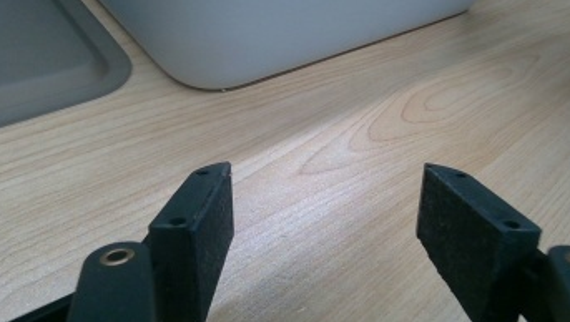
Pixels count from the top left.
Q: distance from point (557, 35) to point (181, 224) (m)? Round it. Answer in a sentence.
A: The real-world distance between point (557, 35) and point (181, 224) is approximately 0.39 m.
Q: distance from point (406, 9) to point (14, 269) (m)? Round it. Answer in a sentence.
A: The real-world distance between point (406, 9) and point (14, 269) is approximately 0.25 m.
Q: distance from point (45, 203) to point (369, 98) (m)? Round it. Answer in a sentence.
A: The real-world distance between point (45, 203) and point (369, 98) is approximately 0.16 m.
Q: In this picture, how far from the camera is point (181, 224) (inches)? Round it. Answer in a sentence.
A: From the viewpoint of this photo, point (181, 224) is 3 in away.
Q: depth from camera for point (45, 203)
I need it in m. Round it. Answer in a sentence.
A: The range from the camera to point (45, 203) is 0.13 m.
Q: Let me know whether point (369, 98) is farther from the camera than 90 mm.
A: Yes
